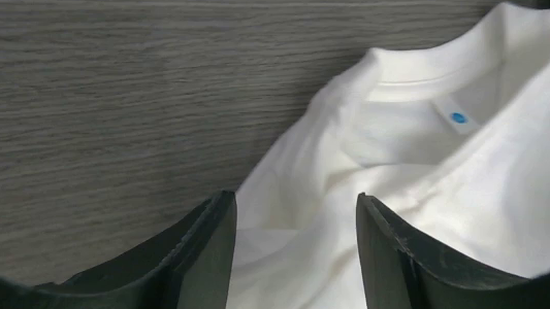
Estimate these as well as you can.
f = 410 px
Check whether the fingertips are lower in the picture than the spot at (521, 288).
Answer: no
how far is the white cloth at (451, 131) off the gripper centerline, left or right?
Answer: 8.5 cm right
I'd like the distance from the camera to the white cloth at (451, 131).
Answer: 22.4 cm
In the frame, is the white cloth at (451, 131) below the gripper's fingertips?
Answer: no
